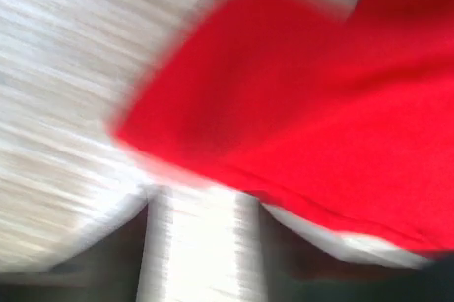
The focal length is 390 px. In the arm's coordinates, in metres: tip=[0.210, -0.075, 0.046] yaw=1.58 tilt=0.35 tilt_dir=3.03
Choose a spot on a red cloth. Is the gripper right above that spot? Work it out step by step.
Red cloth: at (375, 122)
Spot straight below the gripper: (202, 147)
Error right in the image ≈ 0.079 m
Error up in the image ≈ 0.012 m
Image right, in the arm's axes = (cos(yaw), sin(yaw)) = (cos(1.58), sin(1.58)) = (-0.009, 1.000)
Image up, in the arm's axes = (-sin(yaw), cos(yaw)) = (-1.000, -0.009)
Move = error right × image right + error up × image up = 0.079 × (-0.009, 1.000) + 0.012 × (-1.000, -0.009) = (-0.013, 0.079) m
New position = tip + move = (0.210, -0.075) + (-0.013, 0.079) = (0.197, 0.004) m
Length of the move = √((-0.013)² + 0.079²) = 0.080 m
Lined up (within 0.02 m)? 0.080 ≥ 0.02, so no
